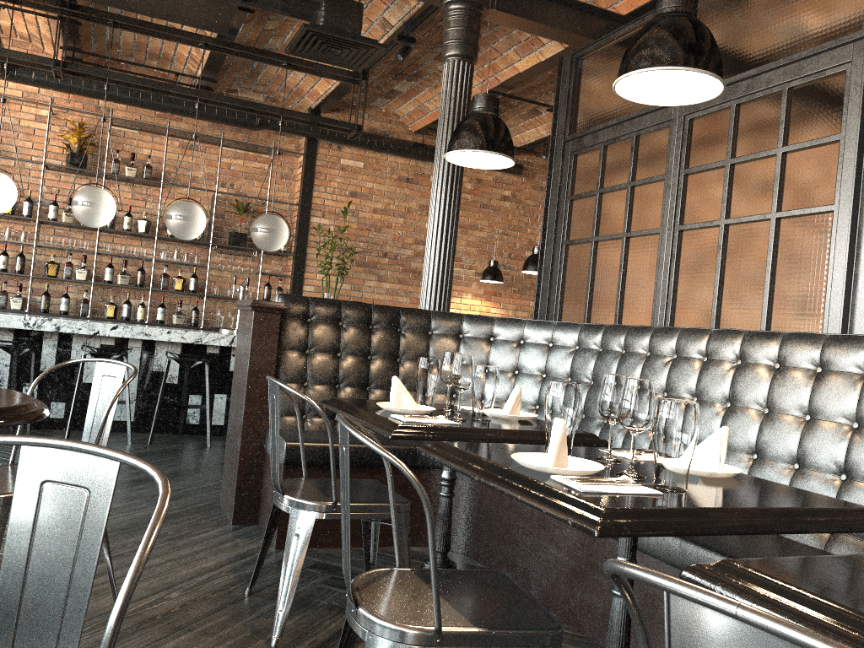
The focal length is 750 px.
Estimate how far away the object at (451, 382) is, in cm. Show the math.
Edge pixels: (450, 351), (450, 419)
Actual size ~ 27.8 cm
Size in the image = 419 - 351 = 68 px
Distance from the camera = focal length * actual size / size in the image = 750 * 27.8 / 68 = 306.6 cm
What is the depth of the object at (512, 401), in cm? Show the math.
Edge pixels: (488, 416), (537, 416)
Actual size ~ 20.1 cm
Size in the image = 537 - 488 = 49 px
Distance from the camera = focal length * actual size / size in the image = 750 * 20.1 / 49 = 307.7 cm
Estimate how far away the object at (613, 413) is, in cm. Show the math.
Edge pixels: (614, 373), (612, 464)
Actual size ~ 25.6 cm
Size in the image = sqrt((614 - 612)**2 + (464 - 373)**2) = 91 px
Distance from the camera = focal length * actual size / size in the image = 750 * 25.6 / 91 = 211.0 cm
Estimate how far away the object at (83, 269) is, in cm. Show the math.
Edge pixels: (83, 254), (84, 280)
Actual size ~ 27.0 cm
Size in the image = sqrt((84 - 83)**2 + (280 - 254)**2) = 26 px
Distance from the camera = focal length * actual size / size in the image = 750 * 27.0 / 26 = 778.8 cm
